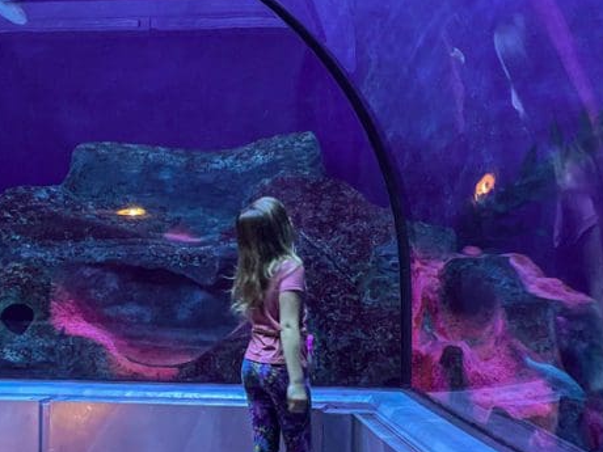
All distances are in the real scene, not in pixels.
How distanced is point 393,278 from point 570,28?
127 inches

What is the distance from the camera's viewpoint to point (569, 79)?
11.2 ft

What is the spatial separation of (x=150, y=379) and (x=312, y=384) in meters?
1.20

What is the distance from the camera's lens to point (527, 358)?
403 cm

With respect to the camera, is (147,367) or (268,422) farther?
(147,367)

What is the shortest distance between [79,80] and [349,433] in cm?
365

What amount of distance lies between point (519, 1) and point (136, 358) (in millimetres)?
4198

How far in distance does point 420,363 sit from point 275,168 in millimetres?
1792

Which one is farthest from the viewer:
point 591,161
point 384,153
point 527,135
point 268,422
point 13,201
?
point 13,201

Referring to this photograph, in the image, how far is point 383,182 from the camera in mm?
6447

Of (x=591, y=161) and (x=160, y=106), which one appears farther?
(x=160, y=106)

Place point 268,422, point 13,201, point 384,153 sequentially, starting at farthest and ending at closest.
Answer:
1. point 13,201
2. point 384,153
3. point 268,422

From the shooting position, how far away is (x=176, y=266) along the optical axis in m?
6.95

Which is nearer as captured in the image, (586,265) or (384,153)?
(586,265)

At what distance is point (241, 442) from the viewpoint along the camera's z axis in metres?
5.36

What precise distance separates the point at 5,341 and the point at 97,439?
2.05 m

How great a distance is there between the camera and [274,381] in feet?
15.6

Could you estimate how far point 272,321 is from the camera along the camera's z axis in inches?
187

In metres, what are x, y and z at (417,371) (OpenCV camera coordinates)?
(0.73, 0.91, 5.99)

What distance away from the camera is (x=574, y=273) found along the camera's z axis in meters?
3.52

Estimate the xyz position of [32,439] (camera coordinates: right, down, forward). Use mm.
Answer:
(-1555, 1238, 5616)

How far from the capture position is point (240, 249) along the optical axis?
478cm

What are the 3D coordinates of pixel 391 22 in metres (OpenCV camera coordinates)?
(0.49, -1.09, 5.26)
